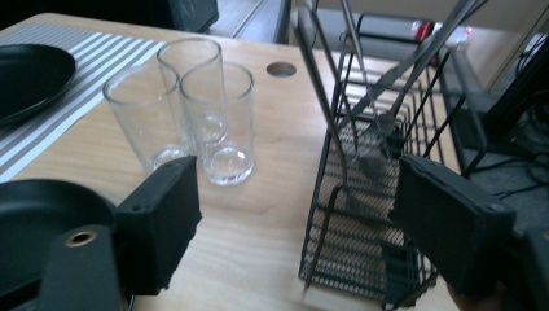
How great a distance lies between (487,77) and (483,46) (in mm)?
239

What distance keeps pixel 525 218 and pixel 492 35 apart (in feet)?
3.801

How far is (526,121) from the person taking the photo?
1.279 m

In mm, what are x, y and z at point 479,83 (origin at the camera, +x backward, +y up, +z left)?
(-1672, 429, -1236)

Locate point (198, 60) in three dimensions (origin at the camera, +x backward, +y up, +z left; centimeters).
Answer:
(-30.2, 10.2, 8.0)

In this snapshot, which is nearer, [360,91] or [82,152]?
[82,152]

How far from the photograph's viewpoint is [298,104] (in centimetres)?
40.0

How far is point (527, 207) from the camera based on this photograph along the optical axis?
1081mm

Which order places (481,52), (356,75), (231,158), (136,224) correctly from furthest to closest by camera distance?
(481,52)
(356,75)
(231,158)
(136,224)

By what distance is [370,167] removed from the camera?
0.946 feet

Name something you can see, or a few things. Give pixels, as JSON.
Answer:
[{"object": "rack", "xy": [361, 195]}, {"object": "glasses", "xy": [194, 110]}]

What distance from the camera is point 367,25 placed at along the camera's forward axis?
2164mm

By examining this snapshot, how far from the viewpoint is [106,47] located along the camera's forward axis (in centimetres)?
50.2

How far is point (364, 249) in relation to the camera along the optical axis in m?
0.253

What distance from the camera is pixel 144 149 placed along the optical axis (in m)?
0.253

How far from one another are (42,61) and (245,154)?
1.293 ft

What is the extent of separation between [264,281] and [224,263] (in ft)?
0.125

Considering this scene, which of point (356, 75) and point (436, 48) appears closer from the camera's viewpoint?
point (436, 48)
